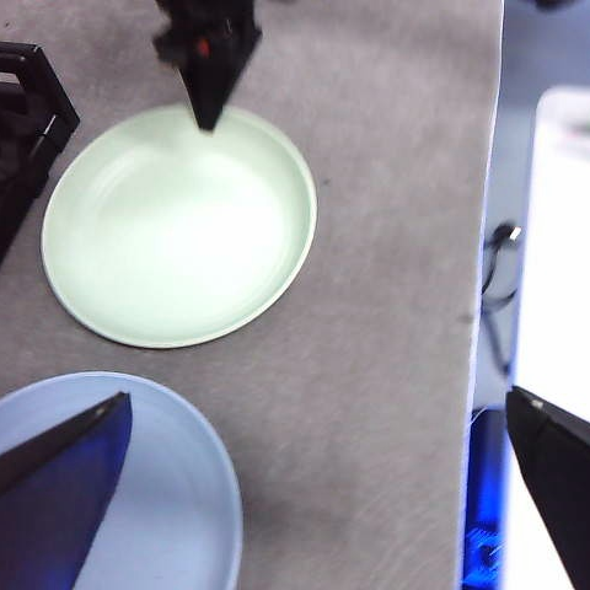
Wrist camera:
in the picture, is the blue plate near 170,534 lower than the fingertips Yes.
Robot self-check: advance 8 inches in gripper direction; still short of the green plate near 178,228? Yes.
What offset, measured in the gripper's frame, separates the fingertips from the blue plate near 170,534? Left by 3.5 inches, then down by 7.0 inches, then forward by 5.9 inches.
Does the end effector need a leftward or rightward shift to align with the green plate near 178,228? Left.
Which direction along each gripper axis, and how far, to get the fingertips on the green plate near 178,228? Left by 4.4 inches, then down by 1.3 inches, then forward by 12.5 inches.
